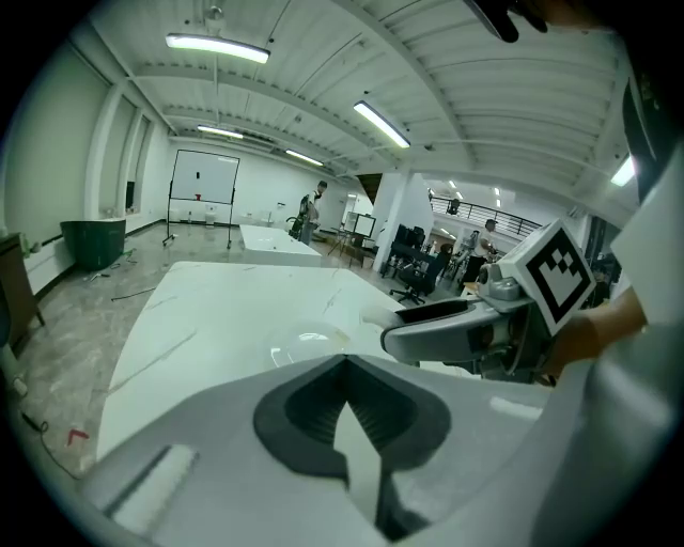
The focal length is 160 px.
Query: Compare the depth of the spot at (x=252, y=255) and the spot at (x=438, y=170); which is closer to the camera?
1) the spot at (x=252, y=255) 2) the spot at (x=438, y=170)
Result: 1) the spot at (x=252, y=255)
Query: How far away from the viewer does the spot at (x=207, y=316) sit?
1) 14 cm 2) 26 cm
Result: 2) 26 cm
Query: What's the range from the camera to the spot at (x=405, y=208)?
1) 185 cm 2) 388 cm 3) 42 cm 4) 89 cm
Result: 2) 388 cm
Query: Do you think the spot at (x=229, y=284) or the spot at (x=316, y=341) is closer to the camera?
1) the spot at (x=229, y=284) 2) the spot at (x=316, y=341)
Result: 2) the spot at (x=316, y=341)
